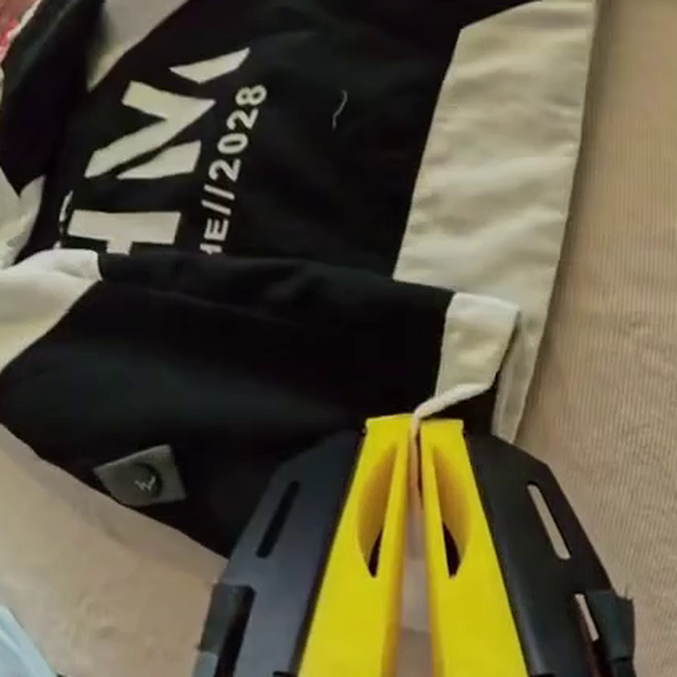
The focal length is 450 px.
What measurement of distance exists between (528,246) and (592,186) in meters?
0.05

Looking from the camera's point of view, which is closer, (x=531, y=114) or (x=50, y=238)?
(x=531, y=114)

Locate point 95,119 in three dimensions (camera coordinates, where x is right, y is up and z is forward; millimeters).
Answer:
(-205, 188, 335)

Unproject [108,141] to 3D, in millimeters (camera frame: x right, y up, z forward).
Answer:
(-177, 154, 313)

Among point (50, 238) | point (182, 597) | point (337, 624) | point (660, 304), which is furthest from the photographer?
point (50, 238)

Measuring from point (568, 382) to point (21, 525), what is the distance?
1.415 ft

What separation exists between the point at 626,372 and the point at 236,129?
237 mm

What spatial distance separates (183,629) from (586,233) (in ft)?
1.00

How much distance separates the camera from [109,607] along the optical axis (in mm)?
259

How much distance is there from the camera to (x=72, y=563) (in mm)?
283

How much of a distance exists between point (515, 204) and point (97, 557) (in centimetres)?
33.3

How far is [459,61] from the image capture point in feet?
0.64

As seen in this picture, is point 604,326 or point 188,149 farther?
point 188,149

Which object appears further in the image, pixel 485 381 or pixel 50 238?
pixel 50 238

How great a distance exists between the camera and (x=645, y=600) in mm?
129

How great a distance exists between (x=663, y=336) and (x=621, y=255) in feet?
0.12

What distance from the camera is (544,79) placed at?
173mm

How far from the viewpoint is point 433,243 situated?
0.19 m

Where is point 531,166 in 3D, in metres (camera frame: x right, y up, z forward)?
(0.077, 0.075, 0.171)

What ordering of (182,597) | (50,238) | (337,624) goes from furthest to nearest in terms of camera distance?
(50,238) → (182,597) → (337,624)

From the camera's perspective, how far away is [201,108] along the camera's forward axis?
27.2 cm

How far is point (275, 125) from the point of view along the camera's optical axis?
236 millimetres

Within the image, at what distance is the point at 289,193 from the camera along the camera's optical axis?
0.22 m
